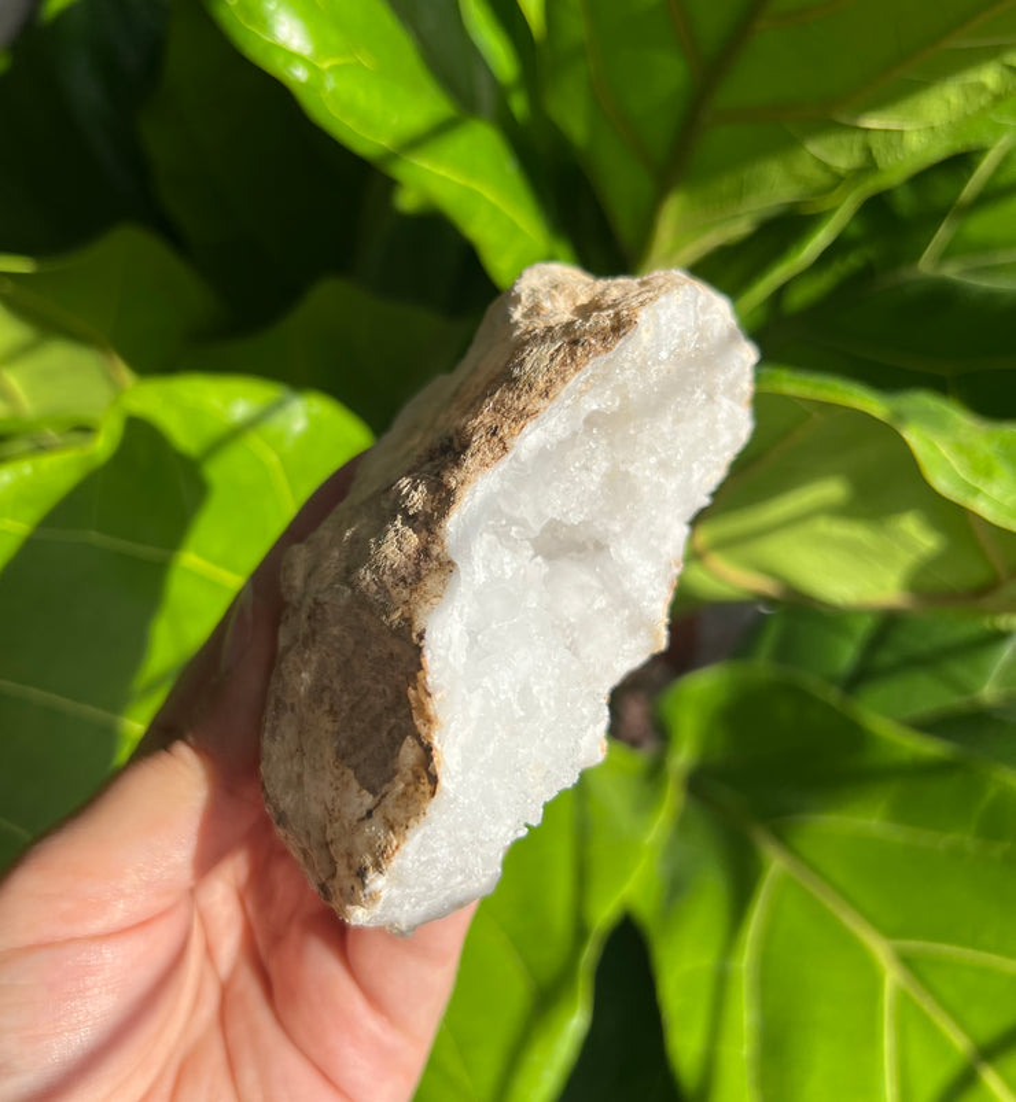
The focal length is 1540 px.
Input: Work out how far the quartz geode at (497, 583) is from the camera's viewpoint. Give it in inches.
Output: Roughly 8.7 in.
